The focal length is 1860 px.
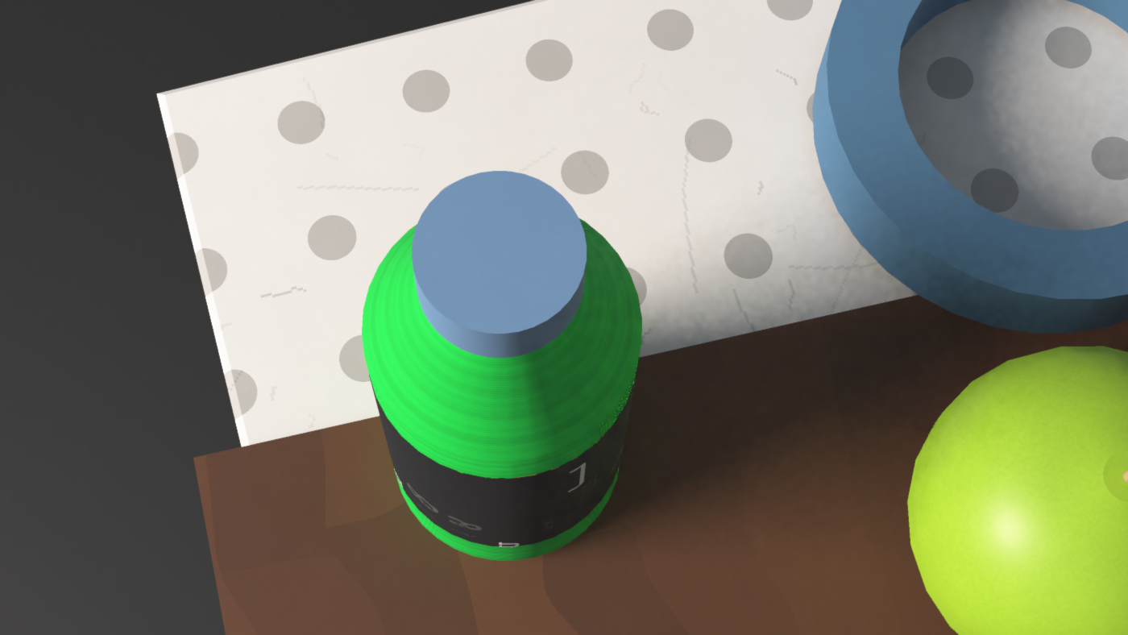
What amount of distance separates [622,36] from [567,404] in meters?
0.163

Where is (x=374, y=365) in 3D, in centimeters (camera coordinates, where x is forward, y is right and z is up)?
(35.0, -3.6, -0.9)

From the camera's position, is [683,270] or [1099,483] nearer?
[1099,483]

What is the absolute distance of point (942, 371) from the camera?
44.6 cm

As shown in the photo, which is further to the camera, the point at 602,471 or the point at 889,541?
the point at 889,541

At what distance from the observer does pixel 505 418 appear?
13.34 inches

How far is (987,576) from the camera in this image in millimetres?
376

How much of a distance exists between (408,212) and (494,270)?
147 mm

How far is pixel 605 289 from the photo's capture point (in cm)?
34.4

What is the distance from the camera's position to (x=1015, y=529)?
371 mm

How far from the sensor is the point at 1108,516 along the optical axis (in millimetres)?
366

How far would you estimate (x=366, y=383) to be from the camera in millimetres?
446

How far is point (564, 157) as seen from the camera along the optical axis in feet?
1.530

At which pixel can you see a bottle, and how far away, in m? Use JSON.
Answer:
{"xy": [503, 366], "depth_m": 0.330}

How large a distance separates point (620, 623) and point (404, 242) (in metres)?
0.118

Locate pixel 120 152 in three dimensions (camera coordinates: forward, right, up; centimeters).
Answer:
(112.2, -26.7, 9.9)

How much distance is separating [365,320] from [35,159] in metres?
0.822

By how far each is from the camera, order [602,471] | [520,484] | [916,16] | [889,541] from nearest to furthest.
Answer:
1. [520,484]
2. [602,471]
3. [889,541]
4. [916,16]
